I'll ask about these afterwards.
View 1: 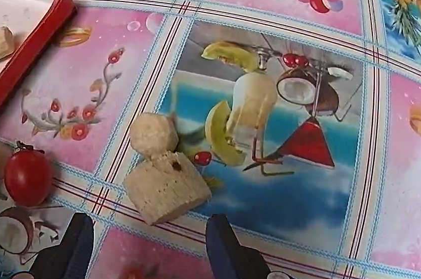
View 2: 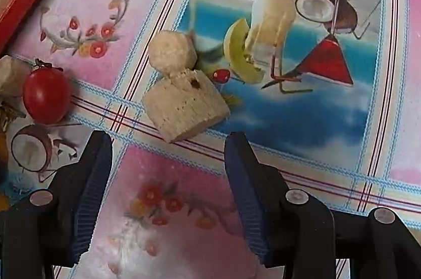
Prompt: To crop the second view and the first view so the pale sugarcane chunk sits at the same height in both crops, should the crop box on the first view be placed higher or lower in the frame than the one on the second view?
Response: Lower

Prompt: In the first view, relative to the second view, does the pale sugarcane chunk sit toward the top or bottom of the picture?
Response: Bottom

